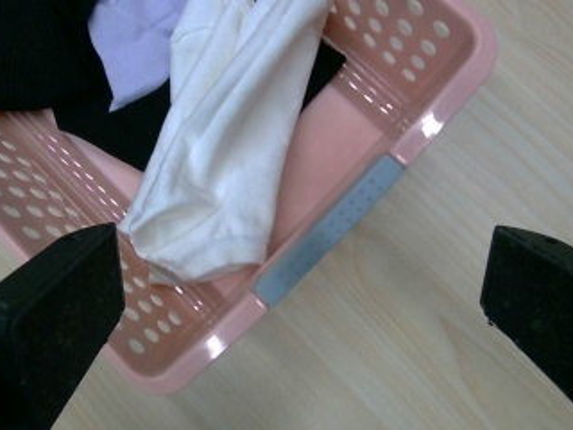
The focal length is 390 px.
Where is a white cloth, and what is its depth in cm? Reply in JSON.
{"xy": [197, 221], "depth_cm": 22.1}
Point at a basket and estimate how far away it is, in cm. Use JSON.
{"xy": [43, 185], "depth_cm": 23.2}
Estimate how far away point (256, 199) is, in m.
0.218
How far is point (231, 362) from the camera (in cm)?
24.7
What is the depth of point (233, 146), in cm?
22.0
